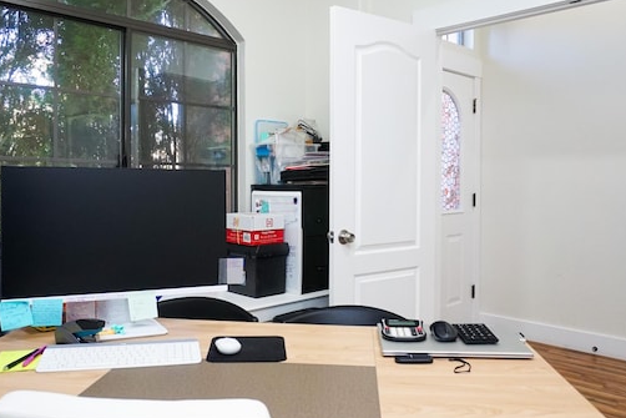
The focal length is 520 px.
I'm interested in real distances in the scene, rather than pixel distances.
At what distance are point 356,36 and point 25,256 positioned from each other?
2.02 meters

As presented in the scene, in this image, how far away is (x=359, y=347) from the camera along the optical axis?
1.52 meters

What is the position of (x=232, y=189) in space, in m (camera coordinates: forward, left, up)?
(3.40, 0.53, 0.13)

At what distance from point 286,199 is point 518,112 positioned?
2299 mm

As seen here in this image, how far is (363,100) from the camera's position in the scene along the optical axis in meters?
2.83

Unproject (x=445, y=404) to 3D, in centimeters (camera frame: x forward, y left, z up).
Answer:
(113, -29, -43)

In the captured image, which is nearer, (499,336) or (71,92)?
(499,336)

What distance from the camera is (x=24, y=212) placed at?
1.42 m

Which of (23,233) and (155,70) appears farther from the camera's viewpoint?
(155,70)

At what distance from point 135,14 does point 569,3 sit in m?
2.29

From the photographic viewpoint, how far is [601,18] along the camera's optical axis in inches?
151

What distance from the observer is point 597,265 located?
3874mm

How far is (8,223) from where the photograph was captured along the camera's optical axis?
1404 millimetres

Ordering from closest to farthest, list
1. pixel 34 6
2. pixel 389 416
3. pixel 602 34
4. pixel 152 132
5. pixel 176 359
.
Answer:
pixel 389 416
pixel 176 359
pixel 34 6
pixel 152 132
pixel 602 34

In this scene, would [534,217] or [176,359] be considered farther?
[534,217]

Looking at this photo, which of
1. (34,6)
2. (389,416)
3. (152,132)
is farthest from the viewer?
(152,132)

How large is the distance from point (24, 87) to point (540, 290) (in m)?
3.82

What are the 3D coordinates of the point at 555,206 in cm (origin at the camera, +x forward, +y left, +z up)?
(408, -186, 2)

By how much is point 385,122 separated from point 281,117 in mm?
903

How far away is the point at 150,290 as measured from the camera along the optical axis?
5.19ft

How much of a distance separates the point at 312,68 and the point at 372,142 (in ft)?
3.57

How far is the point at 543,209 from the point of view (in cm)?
414

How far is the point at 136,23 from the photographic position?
114 inches
